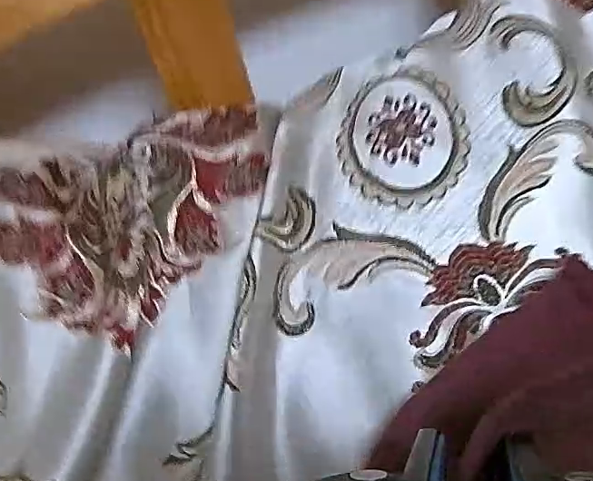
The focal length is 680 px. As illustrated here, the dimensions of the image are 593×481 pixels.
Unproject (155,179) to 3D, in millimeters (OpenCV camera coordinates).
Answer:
(-64, -28, 302)

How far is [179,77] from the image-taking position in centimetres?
34.7

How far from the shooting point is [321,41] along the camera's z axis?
1.245 feet

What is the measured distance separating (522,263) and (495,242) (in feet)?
0.06

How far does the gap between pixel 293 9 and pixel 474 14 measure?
0.10 metres

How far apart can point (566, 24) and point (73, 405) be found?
0.29 m

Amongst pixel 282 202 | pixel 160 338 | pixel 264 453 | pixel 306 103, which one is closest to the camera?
pixel 264 453

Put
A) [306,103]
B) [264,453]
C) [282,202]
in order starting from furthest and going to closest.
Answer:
[306,103]
[282,202]
[264,453]

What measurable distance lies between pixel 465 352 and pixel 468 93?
15.3cm

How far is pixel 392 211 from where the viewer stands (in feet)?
0.96

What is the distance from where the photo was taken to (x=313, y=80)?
38.9cm

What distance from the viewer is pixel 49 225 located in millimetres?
303

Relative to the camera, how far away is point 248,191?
0.31 meters

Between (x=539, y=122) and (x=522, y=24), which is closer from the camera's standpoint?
(x=539, y=122)

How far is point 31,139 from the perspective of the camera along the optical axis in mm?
339

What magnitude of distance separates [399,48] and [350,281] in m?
0.18

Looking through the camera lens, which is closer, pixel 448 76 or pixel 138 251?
pixel 138 251

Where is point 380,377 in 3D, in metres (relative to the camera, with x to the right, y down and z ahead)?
(0.030, 0.050, 0.243)

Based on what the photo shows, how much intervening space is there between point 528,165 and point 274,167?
0.12 metres

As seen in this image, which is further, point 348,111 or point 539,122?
point 348,111

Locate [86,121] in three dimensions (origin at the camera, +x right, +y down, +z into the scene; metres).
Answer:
(-0.116, -0.064, 0.354)

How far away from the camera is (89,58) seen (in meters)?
0.34

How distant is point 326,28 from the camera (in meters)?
0.38
